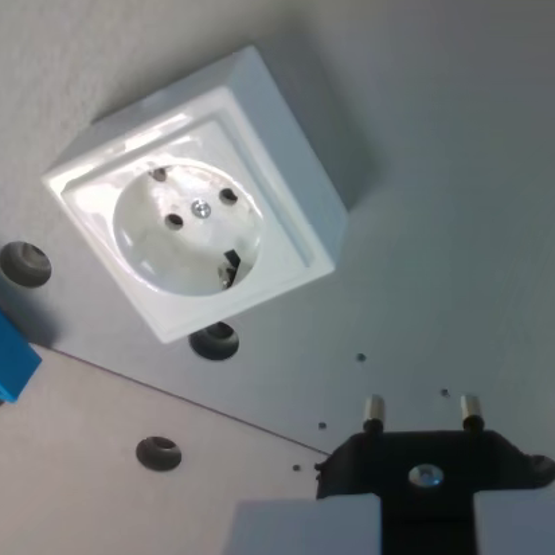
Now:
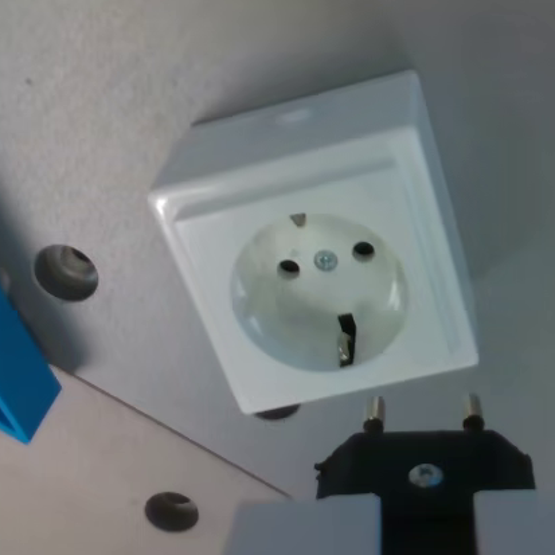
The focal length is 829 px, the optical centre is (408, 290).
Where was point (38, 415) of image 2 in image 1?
[21, 382]
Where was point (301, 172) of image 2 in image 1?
[148, 137]
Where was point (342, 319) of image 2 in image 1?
[227, 255]
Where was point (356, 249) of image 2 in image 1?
[223, 195]
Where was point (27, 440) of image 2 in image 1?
[13, 400]
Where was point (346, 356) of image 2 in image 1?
[226, 281]
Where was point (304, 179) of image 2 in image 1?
[151, 142]
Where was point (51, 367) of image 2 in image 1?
[31, 344]
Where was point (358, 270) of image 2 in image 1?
[228, 213]
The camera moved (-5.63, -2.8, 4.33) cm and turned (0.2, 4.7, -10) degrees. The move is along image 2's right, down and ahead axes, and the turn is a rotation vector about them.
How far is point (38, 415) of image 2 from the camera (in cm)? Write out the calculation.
Same point in image 1: (21, 382)
Lens distortion: too large to triangulate
Depth by eye: about 23.2 cm
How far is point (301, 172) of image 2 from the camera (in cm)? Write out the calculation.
Same point in image 1: (148, 137)
Lens distortion: small
Without the rotation = (148, 137) rotated by (-0.2, -4.7, 10) degrees = (103, 86)
Shift in x = 103 - 301 = -198 px
Pixels from centre = 103 - 408 = -305 px
Depth = (focal length * move right - pixels from centre * move ahead) / shift = (829 * (-5.63) - (-305) * 4.33) / (-198) = (-4667.27 - (-1320.65)) / (-198) = -3346.62 / (-198) = 16.9 cm
